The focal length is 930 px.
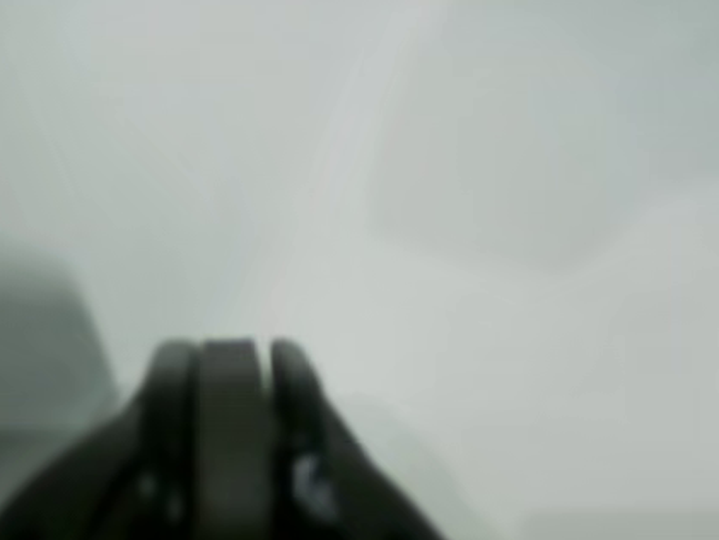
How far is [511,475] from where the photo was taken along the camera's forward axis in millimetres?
143

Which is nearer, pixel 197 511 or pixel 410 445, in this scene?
pixel 197 511

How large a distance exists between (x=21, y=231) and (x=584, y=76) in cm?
8.8

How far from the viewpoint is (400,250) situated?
0.473 ft

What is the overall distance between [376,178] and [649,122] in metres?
0.038

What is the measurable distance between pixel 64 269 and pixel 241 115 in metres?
0.038

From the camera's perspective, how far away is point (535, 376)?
14.3 cm

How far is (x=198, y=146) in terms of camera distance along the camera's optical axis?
0.480ft

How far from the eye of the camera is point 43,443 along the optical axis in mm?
149

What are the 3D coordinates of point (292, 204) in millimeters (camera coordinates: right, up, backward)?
(-11, 10, -145)

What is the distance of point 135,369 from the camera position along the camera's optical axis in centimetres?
14.7

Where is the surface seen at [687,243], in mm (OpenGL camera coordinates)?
(45, 3, -141)

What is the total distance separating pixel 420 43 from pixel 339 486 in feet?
0.250

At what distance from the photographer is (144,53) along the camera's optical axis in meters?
0.147

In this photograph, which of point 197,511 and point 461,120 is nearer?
point 197,511

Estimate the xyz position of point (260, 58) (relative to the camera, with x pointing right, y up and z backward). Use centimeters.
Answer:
(-1.6, 3.1, -14.5)

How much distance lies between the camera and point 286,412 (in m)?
0.101

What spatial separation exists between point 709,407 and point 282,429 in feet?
0.236

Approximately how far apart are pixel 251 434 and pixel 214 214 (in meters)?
0.057

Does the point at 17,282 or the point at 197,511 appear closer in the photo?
the point at 197,511

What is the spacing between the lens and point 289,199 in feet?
0.477
